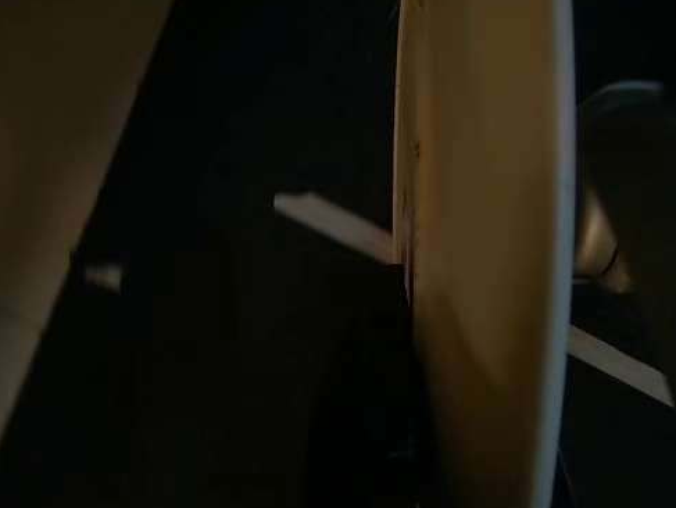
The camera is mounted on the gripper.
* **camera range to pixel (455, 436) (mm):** 64
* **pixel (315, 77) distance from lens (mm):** 590
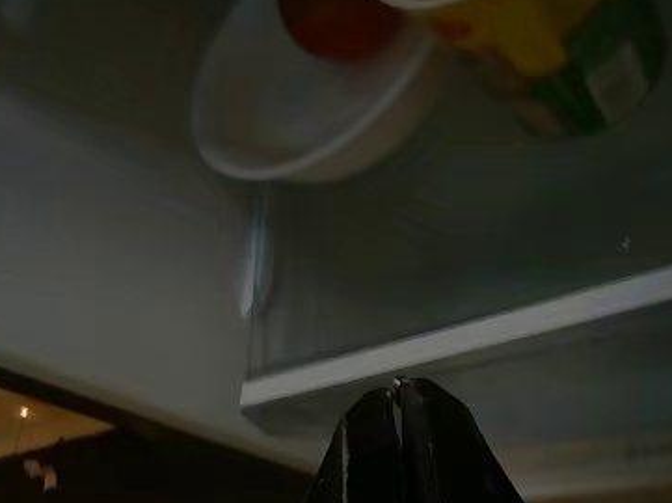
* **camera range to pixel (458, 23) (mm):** 234
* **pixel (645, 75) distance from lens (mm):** 267
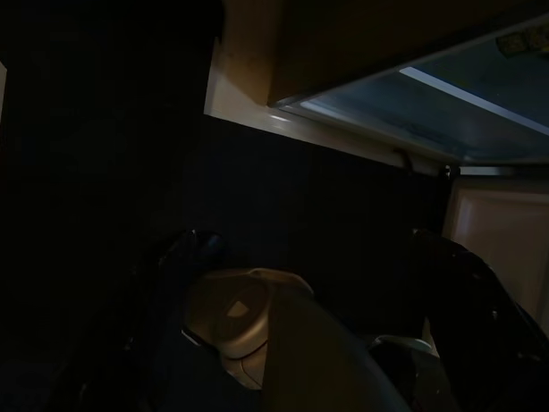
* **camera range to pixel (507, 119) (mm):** 526
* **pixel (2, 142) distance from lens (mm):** 538
